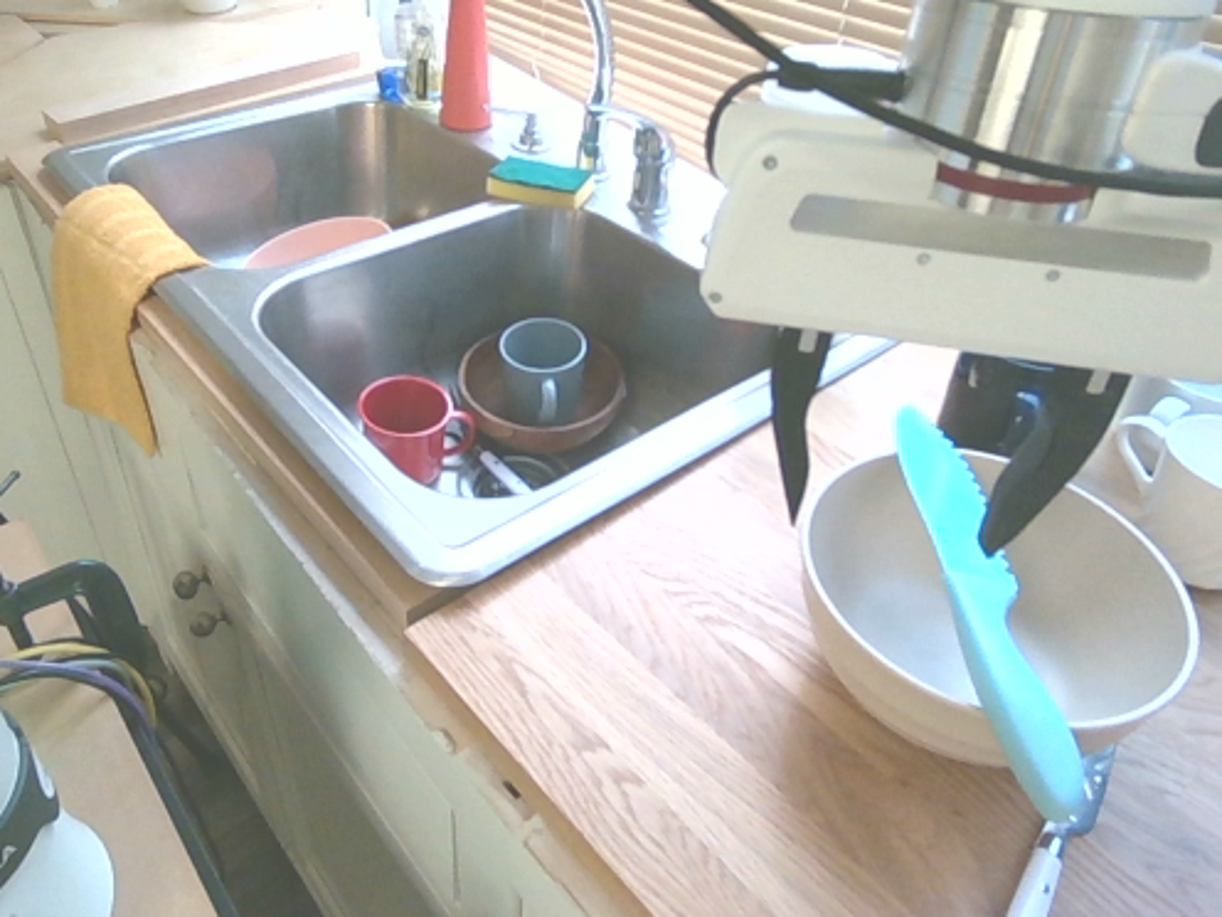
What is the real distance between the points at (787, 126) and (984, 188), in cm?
6.8
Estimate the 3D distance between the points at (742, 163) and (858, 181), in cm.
4.0
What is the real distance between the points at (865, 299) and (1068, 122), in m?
0.090
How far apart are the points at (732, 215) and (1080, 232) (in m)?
0.117
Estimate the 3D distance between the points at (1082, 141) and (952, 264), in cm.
6.2
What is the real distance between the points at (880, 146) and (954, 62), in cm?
3.7
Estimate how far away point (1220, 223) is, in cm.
31.9
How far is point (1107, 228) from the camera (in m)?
0.333
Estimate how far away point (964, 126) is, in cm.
31.1
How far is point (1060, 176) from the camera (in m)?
0.317
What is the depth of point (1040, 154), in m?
0.302
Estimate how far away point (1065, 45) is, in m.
0.287
